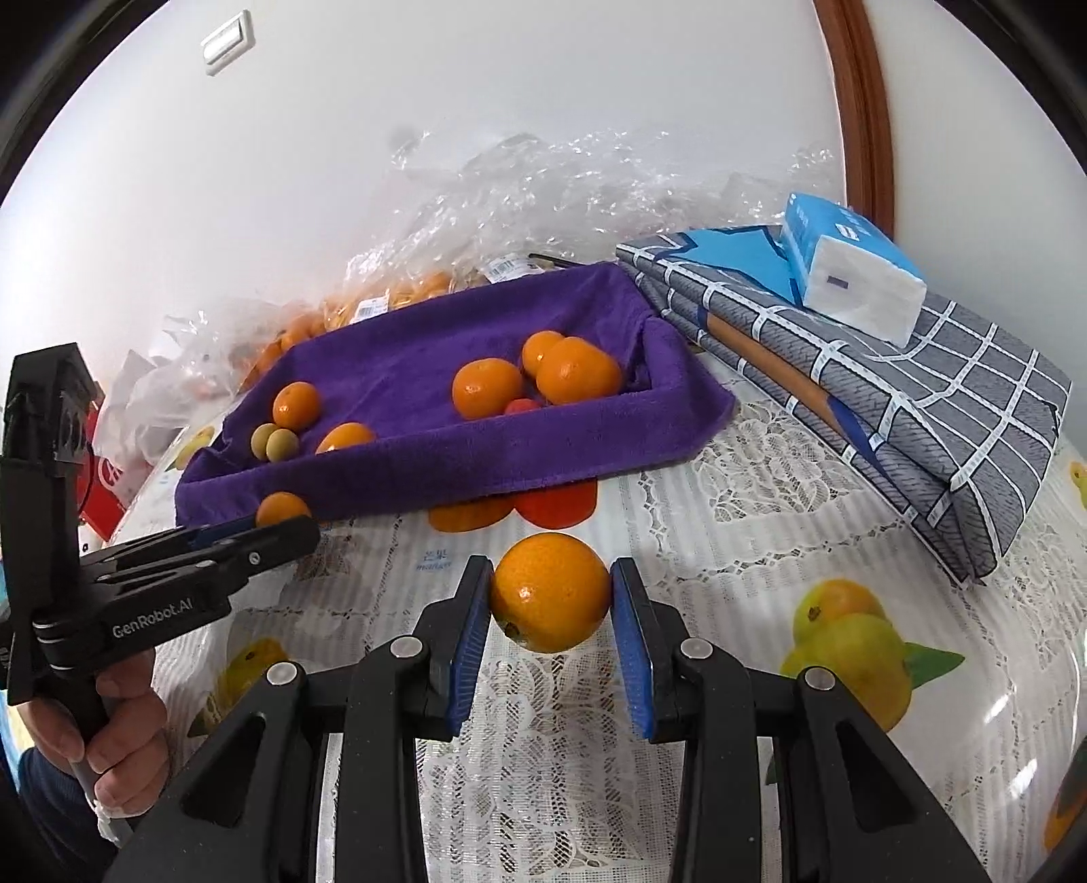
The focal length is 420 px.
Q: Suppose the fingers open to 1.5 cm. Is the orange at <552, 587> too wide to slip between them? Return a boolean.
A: True
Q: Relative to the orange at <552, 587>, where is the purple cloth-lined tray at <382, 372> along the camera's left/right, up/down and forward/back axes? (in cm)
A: left: 14.2, up: 10.8, forward: 22.4
